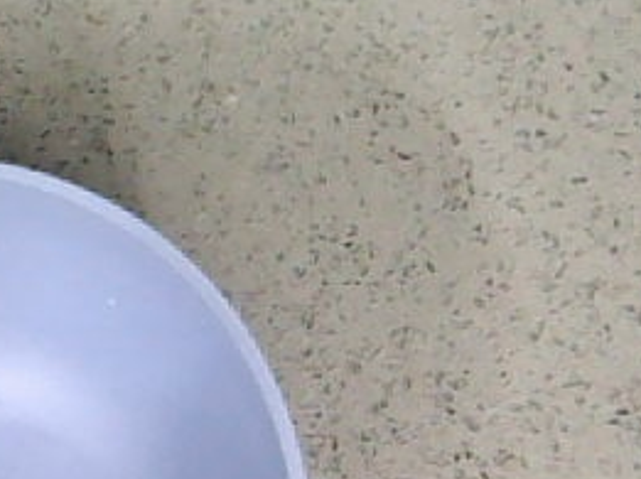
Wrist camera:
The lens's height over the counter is 11.1 in.
